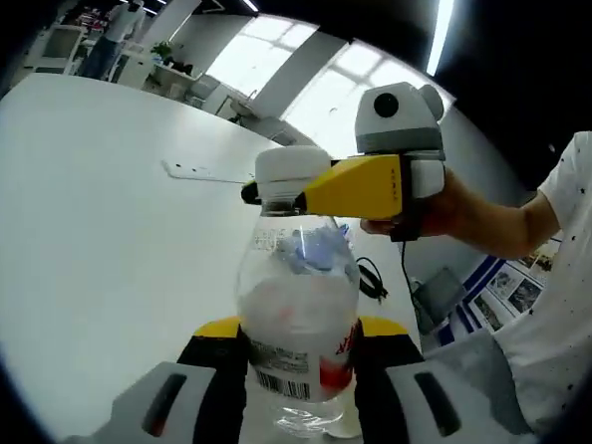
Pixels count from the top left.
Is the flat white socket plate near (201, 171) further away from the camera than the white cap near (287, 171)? Yes
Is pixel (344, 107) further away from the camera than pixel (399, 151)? Yes
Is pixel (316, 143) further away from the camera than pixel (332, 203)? Yes
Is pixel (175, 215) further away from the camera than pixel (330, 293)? Yes
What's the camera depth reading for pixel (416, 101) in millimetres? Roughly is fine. Approx. 127 mm
